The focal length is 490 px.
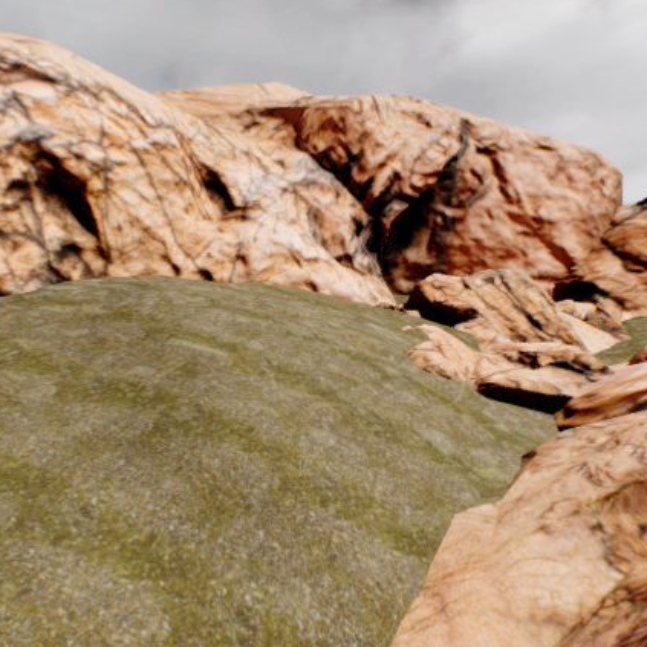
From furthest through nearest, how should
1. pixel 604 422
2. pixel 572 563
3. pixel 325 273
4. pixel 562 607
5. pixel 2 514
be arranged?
pixel 325 273, pixel 604 422, pixel 2 514, pixel 572 563, pixel 562 607

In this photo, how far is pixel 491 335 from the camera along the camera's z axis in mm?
21654

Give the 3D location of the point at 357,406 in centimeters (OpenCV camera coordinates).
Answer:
(89, 213, 1252)

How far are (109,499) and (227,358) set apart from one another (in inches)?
213

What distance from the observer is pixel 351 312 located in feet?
72.1

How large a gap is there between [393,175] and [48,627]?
32.5 metres

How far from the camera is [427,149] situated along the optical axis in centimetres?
3586

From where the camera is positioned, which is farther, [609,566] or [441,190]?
[441,190]

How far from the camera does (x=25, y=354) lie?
13.5 m

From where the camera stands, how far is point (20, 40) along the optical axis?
23.6 m

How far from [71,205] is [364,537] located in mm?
18620

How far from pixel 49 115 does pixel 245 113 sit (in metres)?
19.8

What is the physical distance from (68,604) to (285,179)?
29.2 meters

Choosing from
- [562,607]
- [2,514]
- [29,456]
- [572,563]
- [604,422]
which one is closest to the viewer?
[562,607]

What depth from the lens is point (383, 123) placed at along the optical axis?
35095 millimetres

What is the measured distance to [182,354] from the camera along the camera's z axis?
13.4m

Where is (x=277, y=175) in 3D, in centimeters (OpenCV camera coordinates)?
(-294, -971, 3232)

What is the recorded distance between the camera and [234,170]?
97.6 feet

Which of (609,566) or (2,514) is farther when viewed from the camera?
(2,514)

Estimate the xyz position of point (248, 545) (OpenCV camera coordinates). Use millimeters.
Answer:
(-1196, 3583, 7873)

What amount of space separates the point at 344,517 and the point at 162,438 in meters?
4.12

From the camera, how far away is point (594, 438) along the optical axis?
11251 mm

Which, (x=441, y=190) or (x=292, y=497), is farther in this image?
(x=441, y=190)
